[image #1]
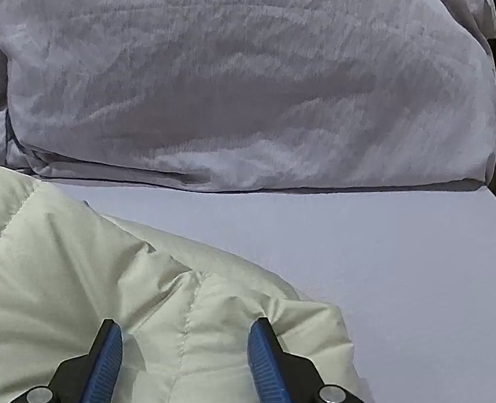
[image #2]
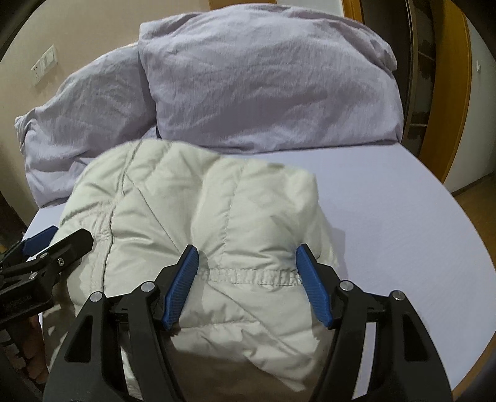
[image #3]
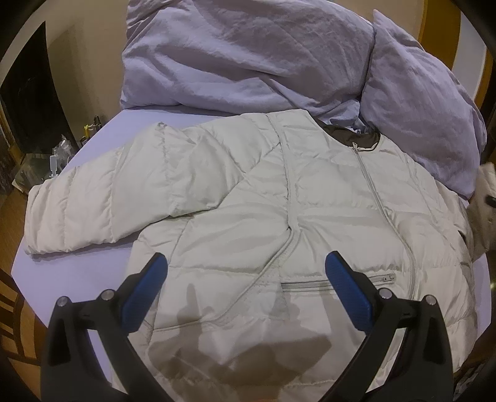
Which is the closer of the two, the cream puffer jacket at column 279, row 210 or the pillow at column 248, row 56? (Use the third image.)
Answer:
cream puffer jacket
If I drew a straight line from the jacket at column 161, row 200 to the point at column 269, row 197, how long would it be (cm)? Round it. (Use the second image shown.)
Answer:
7
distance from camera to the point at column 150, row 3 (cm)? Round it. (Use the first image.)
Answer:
23
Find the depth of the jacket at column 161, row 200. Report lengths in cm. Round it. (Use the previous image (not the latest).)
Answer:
13
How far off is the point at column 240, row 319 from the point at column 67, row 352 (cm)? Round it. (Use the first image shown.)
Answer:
7
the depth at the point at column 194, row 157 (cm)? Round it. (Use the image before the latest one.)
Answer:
15
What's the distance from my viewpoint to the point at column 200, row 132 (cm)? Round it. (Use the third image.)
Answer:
27
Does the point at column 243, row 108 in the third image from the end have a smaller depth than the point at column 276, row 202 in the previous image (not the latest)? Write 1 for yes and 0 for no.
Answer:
0
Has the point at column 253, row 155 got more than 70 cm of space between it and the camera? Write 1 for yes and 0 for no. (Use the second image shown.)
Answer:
0
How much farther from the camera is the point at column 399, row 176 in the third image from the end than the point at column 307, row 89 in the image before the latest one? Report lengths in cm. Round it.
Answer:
5
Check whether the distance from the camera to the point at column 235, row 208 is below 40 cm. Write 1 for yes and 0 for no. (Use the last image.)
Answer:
1
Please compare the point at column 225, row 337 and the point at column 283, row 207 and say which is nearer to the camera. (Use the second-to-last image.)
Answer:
point at column 225, row 337
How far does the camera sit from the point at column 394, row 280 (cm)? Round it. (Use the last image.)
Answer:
13
